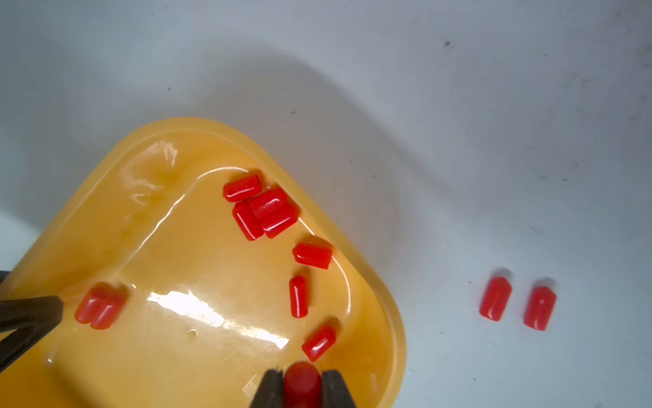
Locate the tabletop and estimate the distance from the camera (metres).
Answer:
(514, 88), 0.188 metres

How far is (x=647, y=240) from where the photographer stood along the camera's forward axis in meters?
0.201

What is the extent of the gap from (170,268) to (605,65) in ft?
0.916

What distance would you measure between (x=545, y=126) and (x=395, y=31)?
0.101 meters

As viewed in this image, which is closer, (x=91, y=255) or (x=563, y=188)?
(x=91, y=255)

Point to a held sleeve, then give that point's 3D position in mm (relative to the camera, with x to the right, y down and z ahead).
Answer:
(300, 405), at (-8, 53, 83)

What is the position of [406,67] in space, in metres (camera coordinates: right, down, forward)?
(0.045, -0.073, 0.184)

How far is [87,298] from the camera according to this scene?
172 millimetres

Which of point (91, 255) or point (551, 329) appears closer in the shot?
point (91, 255)

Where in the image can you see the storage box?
(160, 132)

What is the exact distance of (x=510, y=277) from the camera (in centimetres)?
19.9

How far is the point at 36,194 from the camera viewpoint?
17.6 cm

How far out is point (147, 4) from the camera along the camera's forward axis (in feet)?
0.560

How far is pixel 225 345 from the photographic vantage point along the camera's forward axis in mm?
190

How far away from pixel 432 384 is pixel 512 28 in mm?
206

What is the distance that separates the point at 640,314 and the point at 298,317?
21.1 cm

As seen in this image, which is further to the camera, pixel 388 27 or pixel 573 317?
pixel 573 317

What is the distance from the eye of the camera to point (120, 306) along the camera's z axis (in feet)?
0.595

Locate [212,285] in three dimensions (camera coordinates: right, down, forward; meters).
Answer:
(-0.074, 0.049, 0.186)

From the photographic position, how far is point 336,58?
0.593ft
